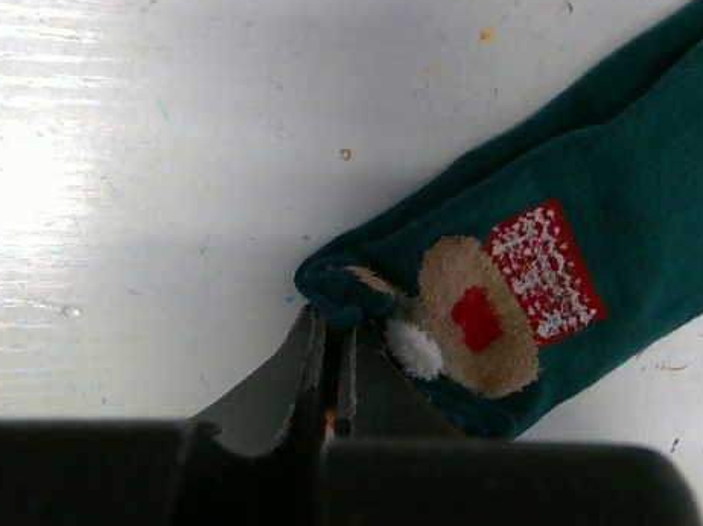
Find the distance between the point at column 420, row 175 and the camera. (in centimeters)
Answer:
about 14.9 cm
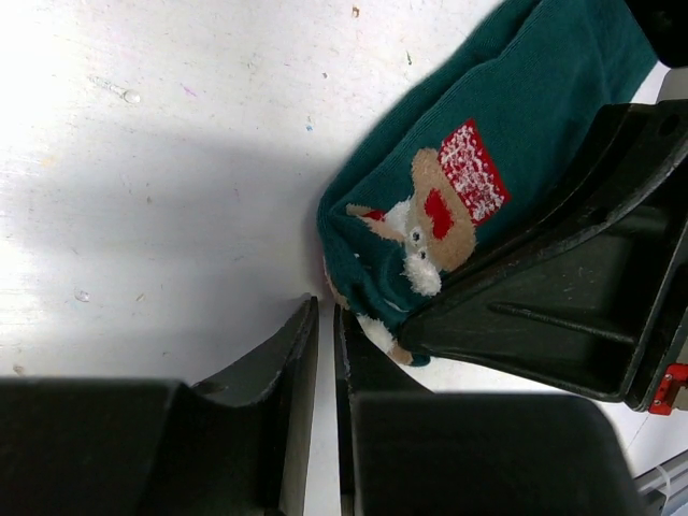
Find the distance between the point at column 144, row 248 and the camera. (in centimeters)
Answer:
about 11.9 cm
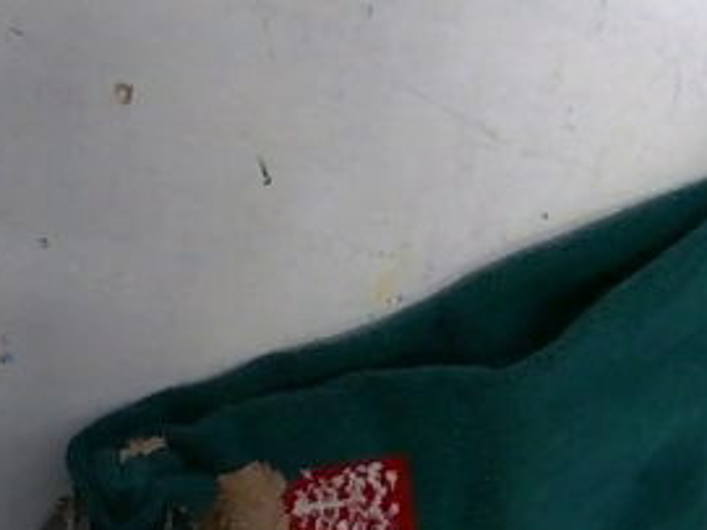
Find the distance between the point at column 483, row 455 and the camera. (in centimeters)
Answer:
about 17.7 cm
